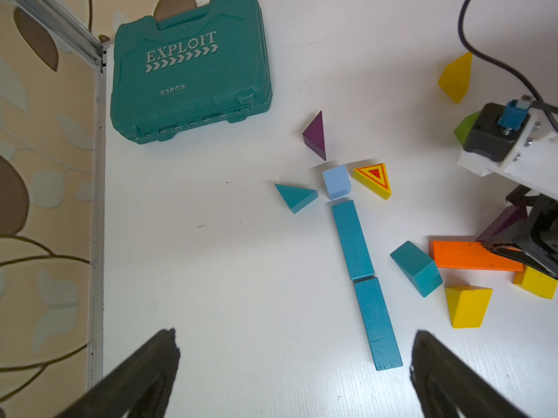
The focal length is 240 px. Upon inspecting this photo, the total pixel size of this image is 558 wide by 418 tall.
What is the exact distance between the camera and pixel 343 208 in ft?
0.995

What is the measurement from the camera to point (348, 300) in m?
0.293

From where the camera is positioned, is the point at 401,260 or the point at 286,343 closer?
the point at 401,260

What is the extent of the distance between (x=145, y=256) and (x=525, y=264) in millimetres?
475

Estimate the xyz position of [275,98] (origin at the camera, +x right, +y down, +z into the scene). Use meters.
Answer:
(-0.005, -0.164, 0.380)

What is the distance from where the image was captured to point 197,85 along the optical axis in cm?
35.1

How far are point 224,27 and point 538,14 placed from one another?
0.440 meters

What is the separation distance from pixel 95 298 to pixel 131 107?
0.944 ft

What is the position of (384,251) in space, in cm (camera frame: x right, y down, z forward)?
(13.3, 4.9, 29.5)

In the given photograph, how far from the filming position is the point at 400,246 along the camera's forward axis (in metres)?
0.290

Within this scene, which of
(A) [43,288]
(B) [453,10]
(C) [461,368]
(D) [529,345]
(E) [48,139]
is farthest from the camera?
(E) [48,139]

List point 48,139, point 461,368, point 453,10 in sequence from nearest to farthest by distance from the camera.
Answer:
point 461,368
point 453,10
point 48,139

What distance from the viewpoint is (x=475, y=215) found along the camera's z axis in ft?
0.908

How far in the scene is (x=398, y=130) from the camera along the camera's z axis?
1.052 ft

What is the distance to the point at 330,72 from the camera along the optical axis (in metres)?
0.365

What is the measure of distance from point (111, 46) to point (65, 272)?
16.03 inches

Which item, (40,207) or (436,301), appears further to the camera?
(40,207)

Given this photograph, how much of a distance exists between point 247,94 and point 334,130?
0.131 metres

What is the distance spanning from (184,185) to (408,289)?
0.344m

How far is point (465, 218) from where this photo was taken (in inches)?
10.98

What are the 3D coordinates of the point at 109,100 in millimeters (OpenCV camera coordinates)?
(-324, -197, 484)

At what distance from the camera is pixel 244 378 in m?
0.305
